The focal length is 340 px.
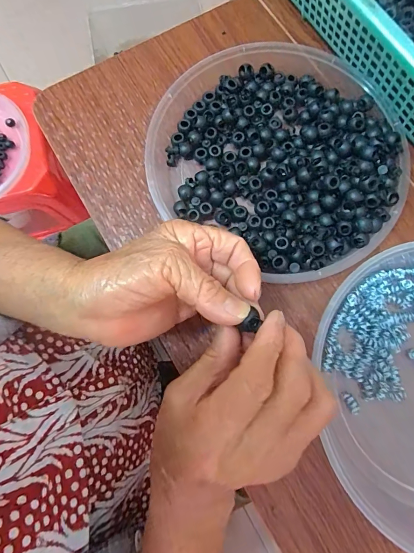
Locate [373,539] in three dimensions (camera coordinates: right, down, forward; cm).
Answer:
(13.1, 19.9, 28.3)

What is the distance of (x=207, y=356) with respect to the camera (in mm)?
213

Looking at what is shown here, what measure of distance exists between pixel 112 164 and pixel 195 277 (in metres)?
0.200

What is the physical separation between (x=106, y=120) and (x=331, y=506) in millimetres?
405

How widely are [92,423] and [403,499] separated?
0.254 metres

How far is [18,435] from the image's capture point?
0.796ft

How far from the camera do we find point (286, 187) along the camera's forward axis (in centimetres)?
30.6

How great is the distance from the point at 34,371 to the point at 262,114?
299 millimetres

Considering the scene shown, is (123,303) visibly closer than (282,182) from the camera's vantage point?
Yes

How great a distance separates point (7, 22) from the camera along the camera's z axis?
1279mm

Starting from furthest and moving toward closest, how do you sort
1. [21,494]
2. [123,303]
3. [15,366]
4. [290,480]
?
1. [290,480]
2. [15,366]
3. [21,494]
4. [123,303]

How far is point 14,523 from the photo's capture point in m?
0.221

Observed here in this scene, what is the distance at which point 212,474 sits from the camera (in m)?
0.174

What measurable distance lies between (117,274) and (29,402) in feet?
0.415

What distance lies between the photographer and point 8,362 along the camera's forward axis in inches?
10.06

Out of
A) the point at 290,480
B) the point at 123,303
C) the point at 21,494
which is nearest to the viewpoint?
the point at 123,303

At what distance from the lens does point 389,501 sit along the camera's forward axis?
0.918 feet

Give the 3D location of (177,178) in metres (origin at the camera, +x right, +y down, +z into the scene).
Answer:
(-0.029, -0.104, 0.347)

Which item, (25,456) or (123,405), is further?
(123,405)

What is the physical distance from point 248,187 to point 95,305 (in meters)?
0.184

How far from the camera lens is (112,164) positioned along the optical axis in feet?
1.125

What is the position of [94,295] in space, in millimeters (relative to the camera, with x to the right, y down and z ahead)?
(-63, 8, 205)
